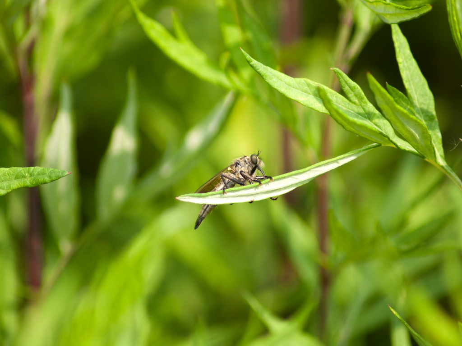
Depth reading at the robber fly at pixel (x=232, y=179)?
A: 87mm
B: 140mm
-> B
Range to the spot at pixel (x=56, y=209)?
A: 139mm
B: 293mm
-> A
